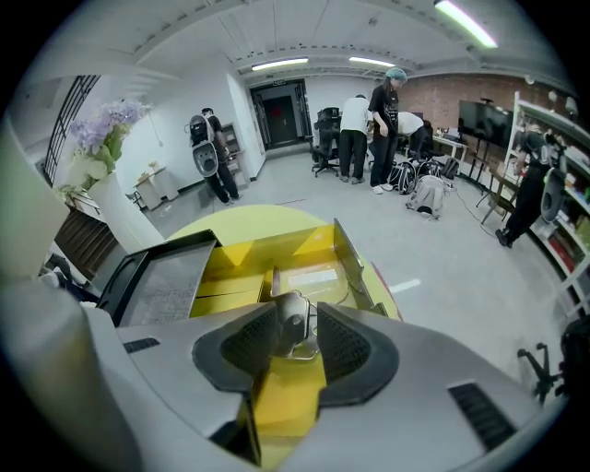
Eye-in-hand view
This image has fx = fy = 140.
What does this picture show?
It shows a fisheye view of a gripper's jaws over an open yellow-lined box, with several people standing in a large white-walled room behind it.

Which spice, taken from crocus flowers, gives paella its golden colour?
Saffron

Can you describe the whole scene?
A gripper with dark ridged jaws is in the foreground, holding a shiny metallic object above an open box with a yellow interior. Purple flowers in a white vase stand to the left, and several people are spread around a bright room with a pale floor. A large dark screen stands near a brick wall on the right, next to shelves holding various items.

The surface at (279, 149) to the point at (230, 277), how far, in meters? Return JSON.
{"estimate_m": 5.99}

